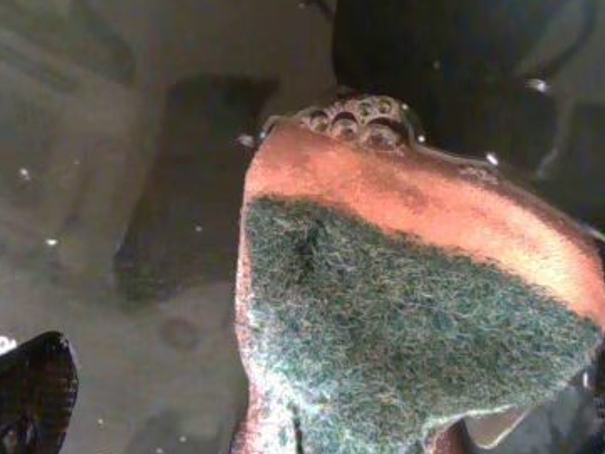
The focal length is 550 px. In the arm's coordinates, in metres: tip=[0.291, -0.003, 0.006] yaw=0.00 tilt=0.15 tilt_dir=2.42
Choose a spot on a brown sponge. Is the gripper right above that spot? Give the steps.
Brown sponge: pixel (413, 307)
Going straight down, the gripper lands at: (334, 365)
Offset right in the picture ≈ 0.012 m
Offset up in the picture ≈ 0.019 m
Picture right, in the arm's axes = (cos(yaw), sin(yaw)) = (cos(0.00), sin(0.00)) = (1.000, 0.000)
Picture up, in the arm's axes = (-sin(yaw), cos(yaw)) = (0.000, 1.000)
Move = offset right × picture right + offset up × picture up = 0.012 × (1.000, 0.000) + 0.019 × (0.000, 1.000) = (0.012, 0.019) m
Target = tip + move = (0.291, -0.003) + (0.012, 0.019) = (0.303, 0.016) m
Length of the move = √(0.012² + 0.019²) = 0.022 m
Lined up (within 0.02 m)? 0.022 ≥ 0.02, so no
